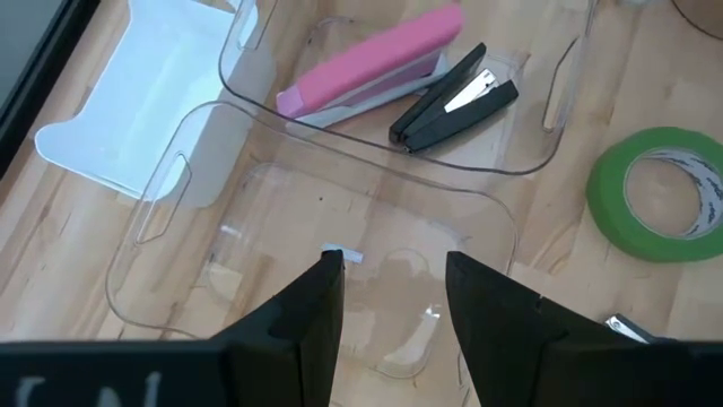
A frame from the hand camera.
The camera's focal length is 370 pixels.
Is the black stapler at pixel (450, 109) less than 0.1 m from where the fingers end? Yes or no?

no

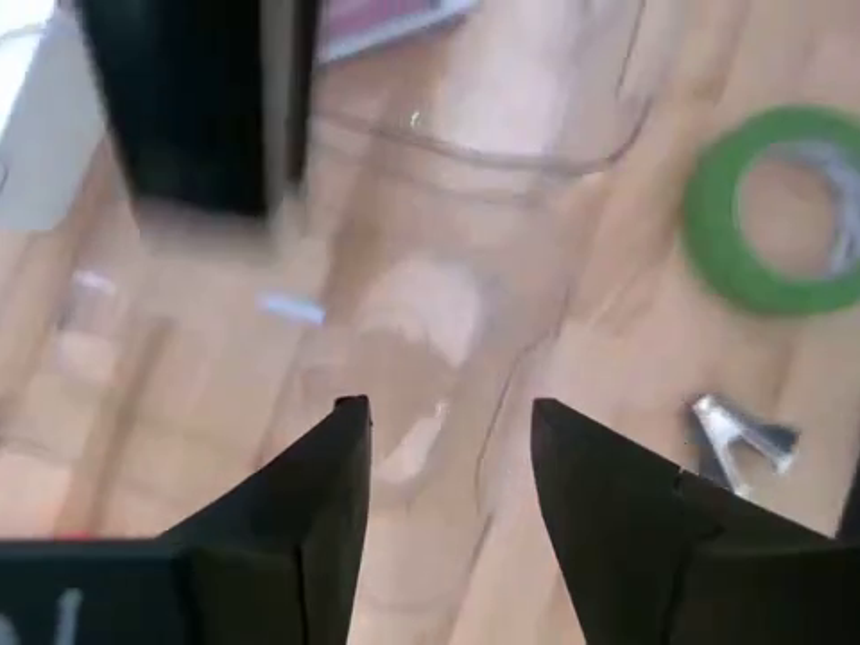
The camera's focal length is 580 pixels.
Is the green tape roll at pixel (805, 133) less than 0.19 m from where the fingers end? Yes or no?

no

